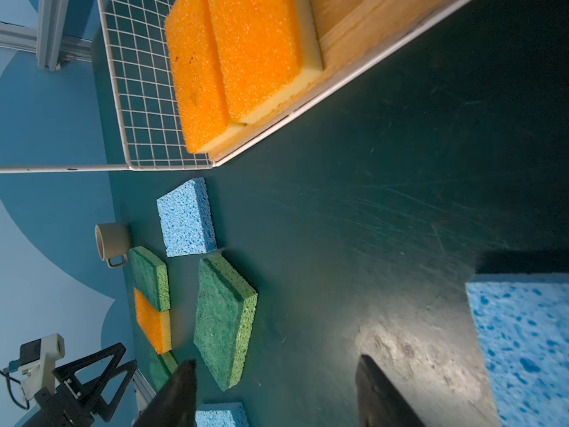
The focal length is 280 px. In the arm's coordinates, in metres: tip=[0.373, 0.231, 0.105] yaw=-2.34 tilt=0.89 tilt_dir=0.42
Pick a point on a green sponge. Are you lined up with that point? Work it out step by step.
Green sponge: at (228, 296)
Where the gripper would land if lowered vertically: (395, 300)
Error right in the picture ≈ -0.137 m
Error up in the picture ≈ -0.038 m
Picture right, in the arm's axes = (cos(yaw), sin(yaw)) = (cos(-2.34), sin(-2.34)) = (-0.696, -0.718)
Picture up, in the arm's axes = (-sin(yaw), cos(yaw)) = (0.718, -0.696)
Move = error right × picture right + error up × picture up = -0.137 × (-0.696, -0.718) + (-0.038) × (0.718, -0.696) = (0.068, 0.125) m
Goal = tip + move = (0.373, 0.231) + (0.068, 0.125) = (0.441, 0.356) m
Distance to move = √(0.068² + 0.125²) = 0.142 m
Lined up (within 0.02 m)? 0.142 ≥ 0.02, so no
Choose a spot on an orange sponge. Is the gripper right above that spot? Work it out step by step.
Orange sponge: at (153, 320)
Where the gripper would land if lowered vertically: (395, 300)
Error right in the picture ≈ -0.369 m
Error up in the picture ≈ -0.157 m
Picture right, in the arm's axes = (cos(yaw), sin(yaw)) = (cos(-2.34), sin(-2.34)) = (-0.696, -0.718)
Picture up, in the arm's axes = (-sin(yaw), cos(yaw)) = (0.718, -0.696)
Move = error right × picture right + error up × picture up = -0.369 × (-0.696, -0.718) + (-0.157) × (0.718, -0.696) = (0.144, 0.374) m
Goal = tip + move = (0.373, 0.231) + (0.144, 0.374) = (0.517, 0.605) m
Distance to move = √(0.144² + 0.374²) = 0.401 m
Lined up (within 0.02 m)? 0.401 ≥ 0.02, so no
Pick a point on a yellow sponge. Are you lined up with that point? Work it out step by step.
Yellow sponge: at (261, 17)
Where the gripper would land if lowered vertically: (395, 300)
Error right in the picture ≈ -0.069 m
Error up in the picture ≈ 0.145 m
Picture right, in the arm's axes = (cos(yaw), sin(yaw)) = (cos(-2.34), sin(-2.34)) = (-0.696, -0.718)
Picture up, in the arm's axes = (-sin(yaw), cos(yaw)) = (0.718, -0.696)
Move = error right × picture right + error up × picture up = -0.069 × (-0.696, -0.718) + 0.145 × (0.718, -0.696) = (0.152, -0.051) m
Goal = tip + move = (0.373, 0.231) + (0.152, -0.051) = (0.525, 0.180) m
Distance to move = √(0.152² + (-0.051)²) = 0.160 m
Lined up (within 0.02 m)? 0.160 ≥ 0.02, so no
